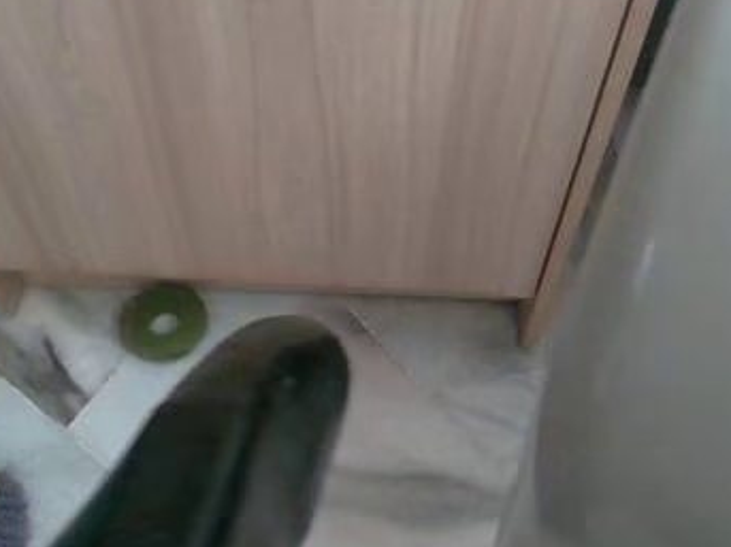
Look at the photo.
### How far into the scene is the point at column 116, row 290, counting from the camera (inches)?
About 37.5 inches

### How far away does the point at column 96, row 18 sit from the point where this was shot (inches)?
About 23.9 inches

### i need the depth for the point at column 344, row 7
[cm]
About 58.6 centimeters

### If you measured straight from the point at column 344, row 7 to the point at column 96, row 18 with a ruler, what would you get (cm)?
About 17.0 centimeters

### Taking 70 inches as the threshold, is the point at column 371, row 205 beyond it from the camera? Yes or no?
No

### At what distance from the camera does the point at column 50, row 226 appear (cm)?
About 80.6 centimeters

